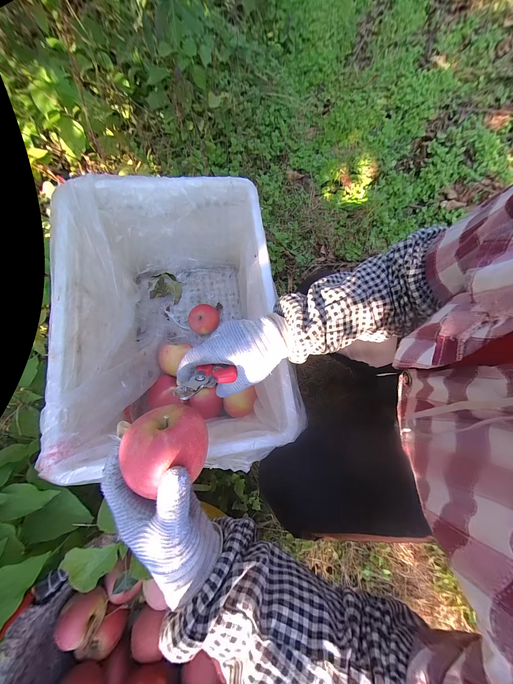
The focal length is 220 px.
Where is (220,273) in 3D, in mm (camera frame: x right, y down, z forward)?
(-108, -204, 666)

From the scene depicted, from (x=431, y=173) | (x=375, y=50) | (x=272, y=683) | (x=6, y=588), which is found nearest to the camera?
(x=272, y=683)

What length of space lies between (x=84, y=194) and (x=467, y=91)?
152.8cm

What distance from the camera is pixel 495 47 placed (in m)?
1.034

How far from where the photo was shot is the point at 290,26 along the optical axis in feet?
3.819

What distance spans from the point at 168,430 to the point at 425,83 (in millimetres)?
1576

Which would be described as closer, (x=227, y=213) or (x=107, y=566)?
(x=107, y=566)

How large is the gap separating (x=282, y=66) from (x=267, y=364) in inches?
59.40

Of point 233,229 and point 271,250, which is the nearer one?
point 233,229

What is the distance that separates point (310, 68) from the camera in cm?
105.6

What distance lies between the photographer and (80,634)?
35.7 centimetres

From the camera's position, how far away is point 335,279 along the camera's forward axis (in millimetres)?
343

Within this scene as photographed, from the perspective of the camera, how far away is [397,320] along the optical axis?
12.34 inches

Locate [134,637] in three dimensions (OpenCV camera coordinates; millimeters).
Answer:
(-221, 537, 406)

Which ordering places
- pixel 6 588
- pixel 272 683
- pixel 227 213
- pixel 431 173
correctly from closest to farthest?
pixel 272 683, pixel 6 588, pixel 227 213, pixel 431 173

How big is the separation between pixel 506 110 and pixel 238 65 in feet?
3.539

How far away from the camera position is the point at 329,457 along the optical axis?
0.382 m

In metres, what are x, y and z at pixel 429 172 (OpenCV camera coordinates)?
(0.616, -0.606, 0.796)

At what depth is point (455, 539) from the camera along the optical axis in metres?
0.155

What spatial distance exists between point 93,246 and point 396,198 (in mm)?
932

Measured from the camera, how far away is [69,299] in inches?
14.19

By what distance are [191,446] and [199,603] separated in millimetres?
116

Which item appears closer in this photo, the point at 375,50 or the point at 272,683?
the point at 272,683
